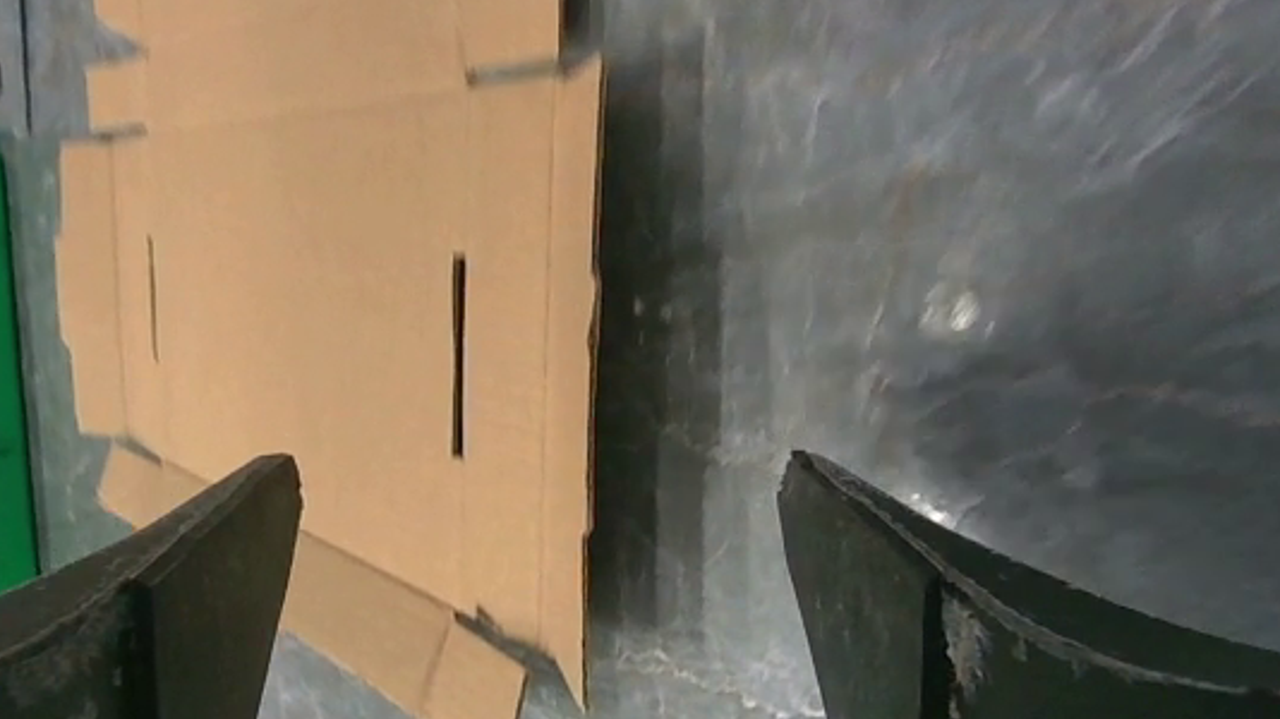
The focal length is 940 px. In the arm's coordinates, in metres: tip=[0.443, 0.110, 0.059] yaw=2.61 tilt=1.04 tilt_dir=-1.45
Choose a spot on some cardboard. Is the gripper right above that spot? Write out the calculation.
Cardboard: pixel (327, 238)
Where the gripper would land: (713, 431)
Offset right in the picture ~ -0.138 m
Offset up in the picture ~ 0.038 m
Picture right, in the arm's axes = (cos(yaw), sin(yaw)) = (cos(2.61), sin(2.61)) = (-0.862, 0.507)
Picture up, in the arm's axes = (-sin(yaw), cos(yaw)) = (-0.507, -0.862)
Move = offset right * picture right + offset up * picture up = -0.138 * (-0.862, 0.507) + 0.038 * (-0.507, -0.862) = (0.100, -0.103) m
Target = tip + move = (0.443, 0.110) + (0.100, -0.103) = (0.543, 0.007) m
Distance to move = sqrt(0.100**2 + (-0.103)**2) = 0.144 m
Lined up (within 0.02 m)? 0.144 >= 0.02, so no
